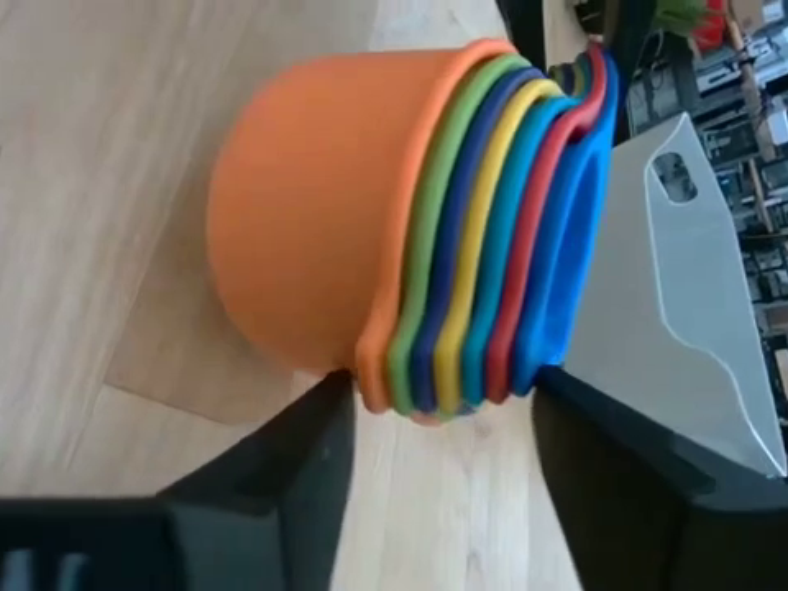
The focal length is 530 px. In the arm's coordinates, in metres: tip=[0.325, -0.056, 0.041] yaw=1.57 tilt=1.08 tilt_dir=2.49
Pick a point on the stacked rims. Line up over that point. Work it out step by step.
Stacked rims: pixel (483, 312)
Where the gripper would land: (437, 389)
Gap right in the picture ≈ -0.015 m, after correcting for the viewing angle (in raw pixels, the point is right of the landing spot)
Gap up in the picture ≈ 0.007 m
Picture right, in the arm's axes = (cos(yaw), sin(yaw)) = (cos(1.57), sin(1.57)) = (0.001, 1.000)
Picture up, in the arm's axes = (-sin(yaw), cos(yaw)) = (-1.000, 0.001)
Move = gap right * picture right + gap up * picture up = -0.015 * (0.001, 1.000) + 0.007 * (-1.000, 0.001) = (-0.007, -0.015) m
Goal = tip + move = (0.325, -0.056) + (-0.007, -0.015) = (0.318, -0.071) m
Distance to move = sqrt((-0.007)^2 + (-0.015)^2) = 0.017 m
Lined up to begin with (within 0.02 m)? 0.017 < 0.02, so yes
